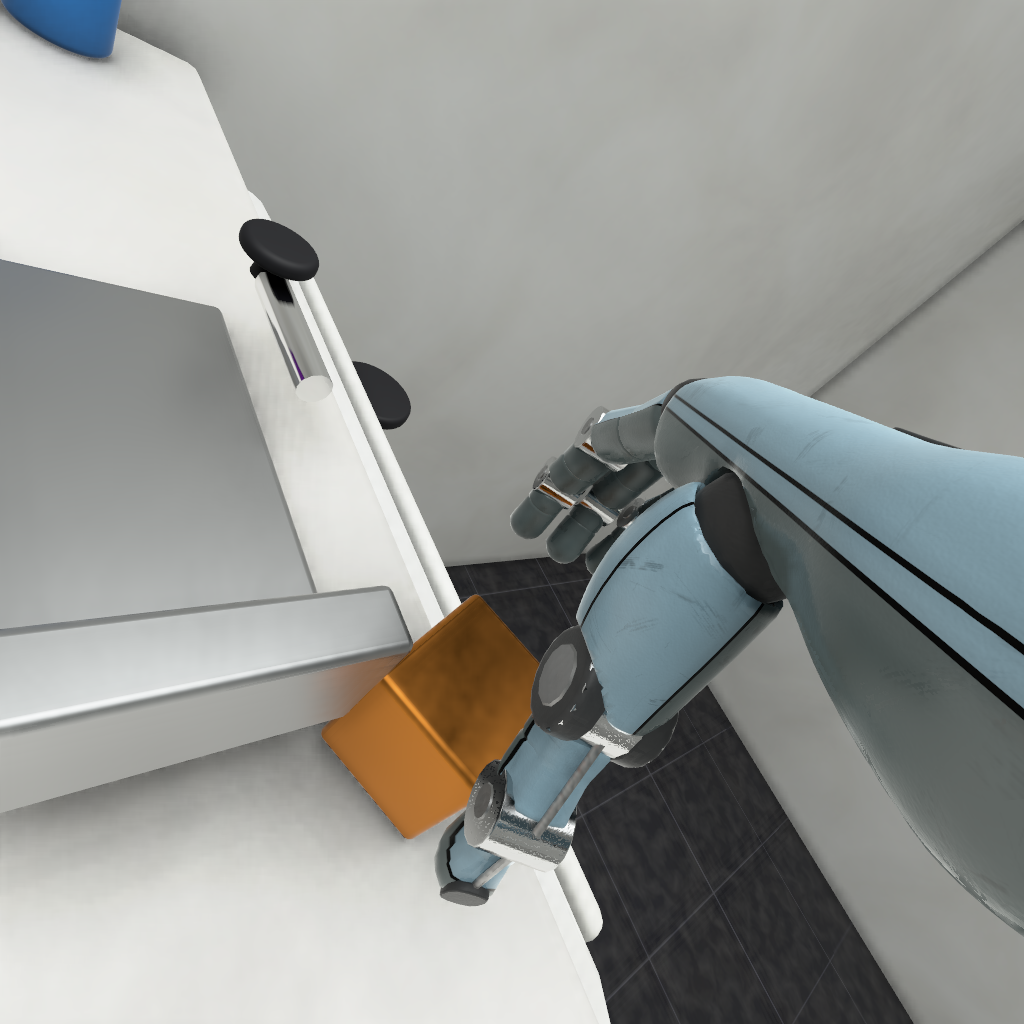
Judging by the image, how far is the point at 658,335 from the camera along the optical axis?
116.1 cm

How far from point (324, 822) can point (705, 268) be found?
1.085 m

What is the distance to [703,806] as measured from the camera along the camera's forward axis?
5.433 ft

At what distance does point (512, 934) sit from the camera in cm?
21.0

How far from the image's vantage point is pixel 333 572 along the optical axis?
0.260 m

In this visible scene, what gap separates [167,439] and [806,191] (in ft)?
3.653

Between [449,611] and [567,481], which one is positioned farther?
[449,611]

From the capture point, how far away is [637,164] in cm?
80.0

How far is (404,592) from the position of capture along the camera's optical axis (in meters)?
0.276

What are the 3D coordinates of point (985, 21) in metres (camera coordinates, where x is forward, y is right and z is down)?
(0.862, 0.685, -0.709)

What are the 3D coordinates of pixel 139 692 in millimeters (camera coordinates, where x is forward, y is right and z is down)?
(120, -75, 36)

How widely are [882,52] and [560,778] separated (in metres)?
1.107

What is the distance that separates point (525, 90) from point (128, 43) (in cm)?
38.2

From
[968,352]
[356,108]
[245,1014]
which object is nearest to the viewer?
[245,1014]

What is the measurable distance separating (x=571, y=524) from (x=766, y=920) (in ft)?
5.831

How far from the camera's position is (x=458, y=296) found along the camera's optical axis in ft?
2.800

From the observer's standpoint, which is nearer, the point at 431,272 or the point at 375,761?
the point at 375,761

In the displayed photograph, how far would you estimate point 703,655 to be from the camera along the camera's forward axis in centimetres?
10.6

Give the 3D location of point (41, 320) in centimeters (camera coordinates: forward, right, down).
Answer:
(23.4, -18.5, -7.5)

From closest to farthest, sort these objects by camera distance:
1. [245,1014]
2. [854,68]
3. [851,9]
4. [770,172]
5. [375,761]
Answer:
[245,1014]
[375,761]
[851,9]
[854,68]
[770,172]

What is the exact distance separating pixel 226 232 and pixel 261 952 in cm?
37.4

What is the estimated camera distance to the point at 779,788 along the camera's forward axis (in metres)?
1.863

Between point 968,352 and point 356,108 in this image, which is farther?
point 968,352
